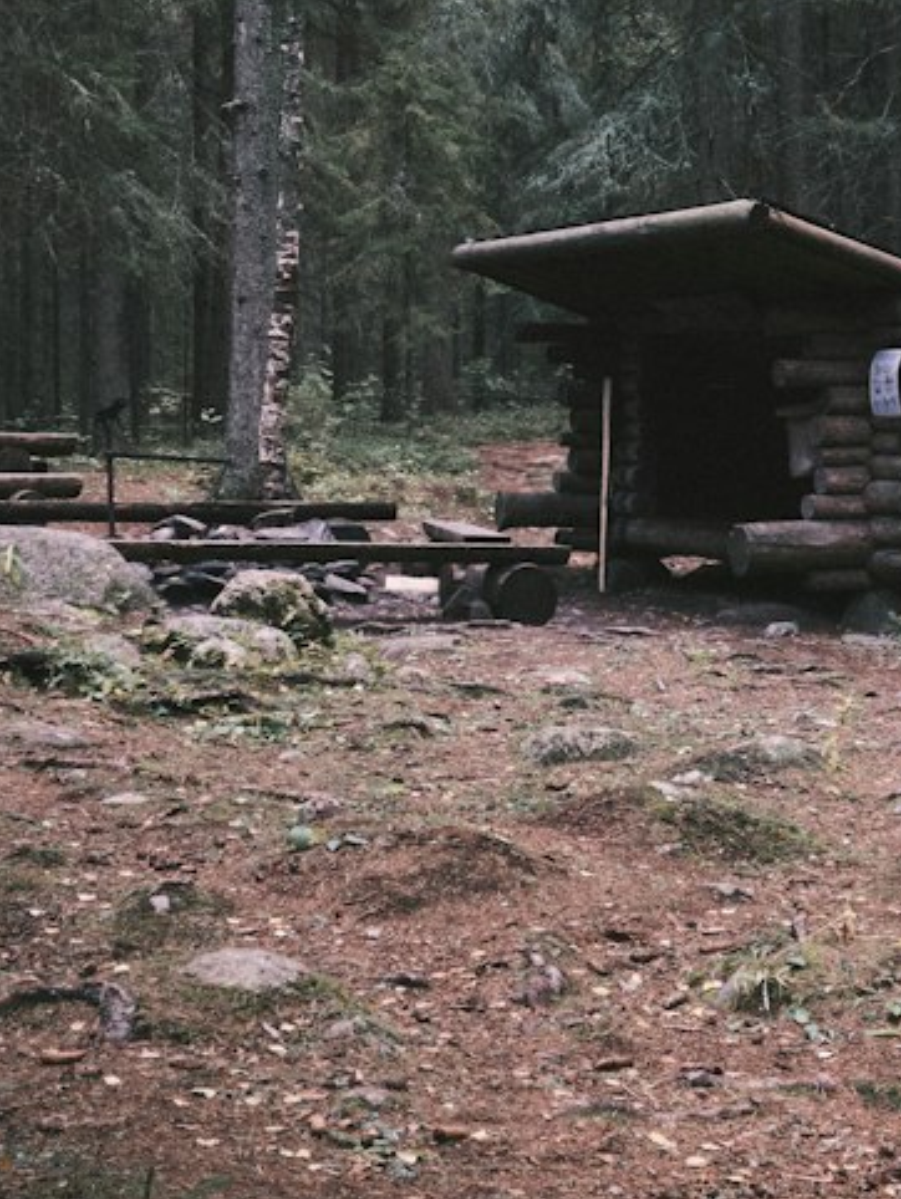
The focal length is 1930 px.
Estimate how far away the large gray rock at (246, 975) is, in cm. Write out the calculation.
Endpoints: (184, 970), (308, 970)
Real size ≈ 34.1 cm
Size in the image = 308 - 184 = 124 px
Distance from the camera = focal length * real size / size in the image = 1930 * 34.1 / 124 = 530.8 cm
